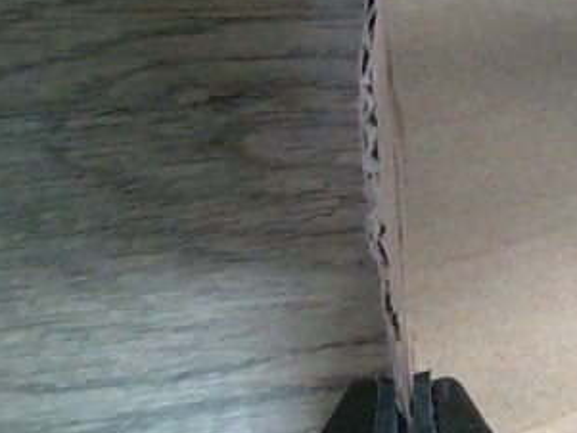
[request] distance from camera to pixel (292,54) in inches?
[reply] I'd estimate 7.8 inches.
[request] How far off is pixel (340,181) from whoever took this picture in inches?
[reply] Its depth is about 7.8 inches.
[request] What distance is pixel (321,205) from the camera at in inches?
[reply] Its depth is about 7.8 inches.
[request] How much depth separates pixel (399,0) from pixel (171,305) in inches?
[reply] Pixel (171,305) is farther by 3.8 inches.
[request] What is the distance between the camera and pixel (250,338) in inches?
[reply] The camera is 7.6 inches from pixel (250,338).
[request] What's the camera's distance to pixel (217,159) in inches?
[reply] The camera is 7.6 inches from pixel (217,159).
